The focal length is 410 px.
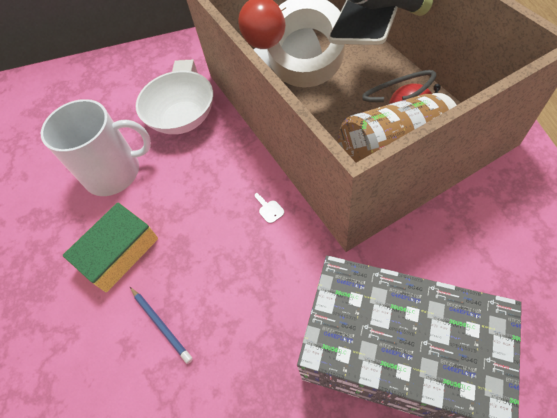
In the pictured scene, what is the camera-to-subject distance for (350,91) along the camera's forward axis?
0.665 m

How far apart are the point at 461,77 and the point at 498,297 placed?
1.161 feet

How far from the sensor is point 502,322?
376 millimetres

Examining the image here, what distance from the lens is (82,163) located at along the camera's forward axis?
0.544 meters

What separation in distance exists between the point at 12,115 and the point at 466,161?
0.735 m

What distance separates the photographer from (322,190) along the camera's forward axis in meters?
0.487

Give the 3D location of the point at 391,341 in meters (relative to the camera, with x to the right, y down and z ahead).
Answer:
(0.103, 0.121, 0.377)

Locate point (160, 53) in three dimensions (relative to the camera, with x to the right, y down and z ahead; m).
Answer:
(-0.218, -0.288, 0.764)

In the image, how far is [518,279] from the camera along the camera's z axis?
0.491 meters

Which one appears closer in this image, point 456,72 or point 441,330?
point 441,330

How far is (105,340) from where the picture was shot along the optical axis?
50.5 centimetres

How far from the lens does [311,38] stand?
2.054 ft

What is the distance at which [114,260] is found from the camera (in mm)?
514

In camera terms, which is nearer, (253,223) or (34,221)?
(253,223)

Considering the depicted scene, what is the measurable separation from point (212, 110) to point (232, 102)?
1.40 inches

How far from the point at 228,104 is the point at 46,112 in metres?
0.321

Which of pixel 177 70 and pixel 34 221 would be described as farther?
pixel 177 70
